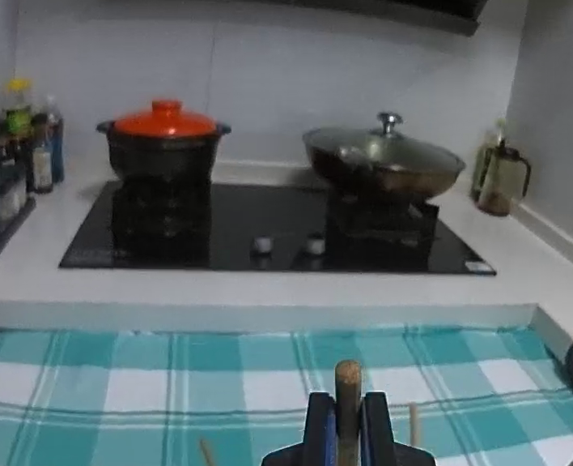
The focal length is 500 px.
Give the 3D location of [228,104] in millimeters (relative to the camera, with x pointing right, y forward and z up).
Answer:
(-140, 1158, 306)

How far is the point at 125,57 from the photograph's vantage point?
1073mm

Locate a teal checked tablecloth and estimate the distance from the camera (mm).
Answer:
[64,442], 484 mm

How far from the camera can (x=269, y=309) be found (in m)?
0.70

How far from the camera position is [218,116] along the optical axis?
116.8 cm

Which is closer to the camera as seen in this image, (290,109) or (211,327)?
(211,327)

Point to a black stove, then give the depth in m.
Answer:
(274,239), 0.892 m

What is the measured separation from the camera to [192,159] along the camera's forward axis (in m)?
0.87

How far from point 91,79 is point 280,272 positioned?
2.252 feet

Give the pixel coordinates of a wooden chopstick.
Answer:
(347, 385)

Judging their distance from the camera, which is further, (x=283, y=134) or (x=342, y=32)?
(x=283, y=134)

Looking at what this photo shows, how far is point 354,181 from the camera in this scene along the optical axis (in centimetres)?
89.3

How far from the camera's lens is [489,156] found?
3.998 ft

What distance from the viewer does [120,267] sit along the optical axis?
747mm

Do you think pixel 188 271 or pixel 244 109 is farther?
pixel 244 109

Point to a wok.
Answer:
(384,162)

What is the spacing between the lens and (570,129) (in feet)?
3.25

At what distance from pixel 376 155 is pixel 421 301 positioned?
28.4cm

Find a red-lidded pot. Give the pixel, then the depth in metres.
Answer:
(165, 146), 0.827 metres

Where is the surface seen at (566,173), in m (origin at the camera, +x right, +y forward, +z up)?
(0.630, 1.009, 0.148)

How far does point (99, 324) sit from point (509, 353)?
626 mm

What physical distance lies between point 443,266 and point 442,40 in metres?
0.63
